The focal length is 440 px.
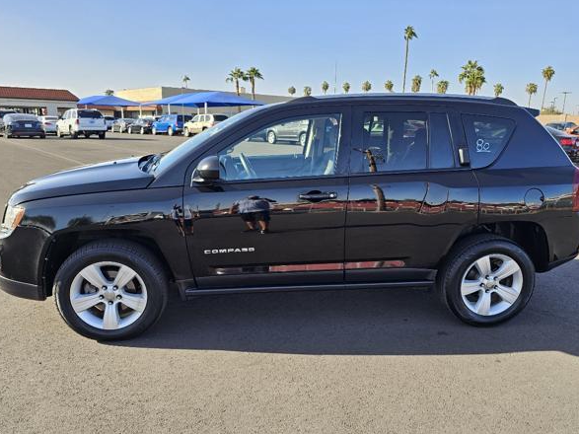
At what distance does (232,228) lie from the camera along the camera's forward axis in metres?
3.36

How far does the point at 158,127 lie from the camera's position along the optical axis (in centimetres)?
4040

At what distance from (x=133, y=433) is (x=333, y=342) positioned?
1588 millimetres

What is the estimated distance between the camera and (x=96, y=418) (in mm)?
2603

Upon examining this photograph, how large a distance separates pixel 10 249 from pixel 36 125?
95.0 ft

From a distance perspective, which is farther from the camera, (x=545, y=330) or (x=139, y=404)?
(x=545, y=330)

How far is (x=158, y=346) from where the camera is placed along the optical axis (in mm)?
3409

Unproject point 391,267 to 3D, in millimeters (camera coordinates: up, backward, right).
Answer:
(-415, -3641, 831)

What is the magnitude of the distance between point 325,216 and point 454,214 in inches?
41.6

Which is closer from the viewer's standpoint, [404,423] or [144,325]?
[404,423]

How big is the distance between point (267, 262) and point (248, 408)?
112cm

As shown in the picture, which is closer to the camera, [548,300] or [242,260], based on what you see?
[242,260]

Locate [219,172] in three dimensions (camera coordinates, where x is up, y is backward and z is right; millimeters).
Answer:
(334, -3296, -521)

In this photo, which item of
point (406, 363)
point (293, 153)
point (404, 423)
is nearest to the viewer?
point (404, 423)

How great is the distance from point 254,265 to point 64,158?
1496cm

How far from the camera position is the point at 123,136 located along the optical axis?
35031 millimetres

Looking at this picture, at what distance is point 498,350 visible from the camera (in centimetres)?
341

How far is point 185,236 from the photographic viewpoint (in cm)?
336

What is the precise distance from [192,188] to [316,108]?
1177mm

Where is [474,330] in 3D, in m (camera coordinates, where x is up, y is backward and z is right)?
(-0.95, -3.73, 1.55)

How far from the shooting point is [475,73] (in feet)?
221

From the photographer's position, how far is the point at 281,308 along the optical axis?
13.5 feet

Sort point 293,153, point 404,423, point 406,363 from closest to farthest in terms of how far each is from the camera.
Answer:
point 404,423, point 406,363, point 293,153
